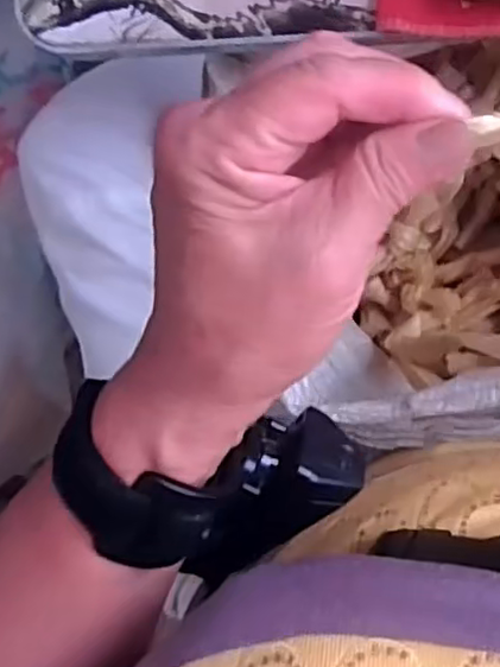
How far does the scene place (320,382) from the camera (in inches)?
16.77

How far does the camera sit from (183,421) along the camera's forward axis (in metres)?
0.223

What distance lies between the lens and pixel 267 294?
0.641 ft

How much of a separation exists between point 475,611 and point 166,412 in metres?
0.105

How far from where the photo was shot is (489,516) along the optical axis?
270 mm

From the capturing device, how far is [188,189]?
0.644 feet

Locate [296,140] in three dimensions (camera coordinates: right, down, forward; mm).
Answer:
(13, -51, 192)

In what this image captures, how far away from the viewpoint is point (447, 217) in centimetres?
47.0

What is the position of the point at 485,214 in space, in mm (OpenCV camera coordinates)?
(159, -80, 471)

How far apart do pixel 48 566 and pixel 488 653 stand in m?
0.142

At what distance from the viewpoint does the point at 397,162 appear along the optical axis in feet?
0.636

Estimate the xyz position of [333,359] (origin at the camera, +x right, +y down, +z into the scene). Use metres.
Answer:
(0.053, 0.015, 0.446)

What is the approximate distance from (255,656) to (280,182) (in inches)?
4.93

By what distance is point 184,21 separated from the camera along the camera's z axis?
1.225ft

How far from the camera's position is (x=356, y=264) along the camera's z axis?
7.80 inches

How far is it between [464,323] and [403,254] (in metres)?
0.062
